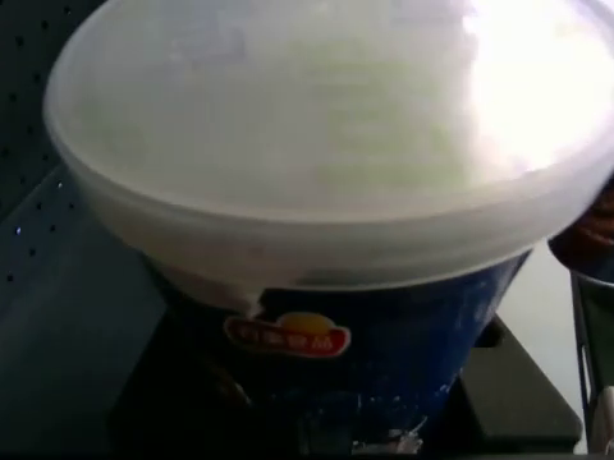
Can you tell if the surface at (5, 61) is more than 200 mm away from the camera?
yes
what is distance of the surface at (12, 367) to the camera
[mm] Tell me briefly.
The depth is 257 mm.
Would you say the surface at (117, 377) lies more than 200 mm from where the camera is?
yes
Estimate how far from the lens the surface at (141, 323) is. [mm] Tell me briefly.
Looks like 281 mm.
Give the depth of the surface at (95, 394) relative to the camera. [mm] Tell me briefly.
It's about 248 mm away.
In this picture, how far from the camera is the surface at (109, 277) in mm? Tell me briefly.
About 307 mm from the camera.
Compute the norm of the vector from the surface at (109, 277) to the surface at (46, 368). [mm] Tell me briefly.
Just about 74 mm.
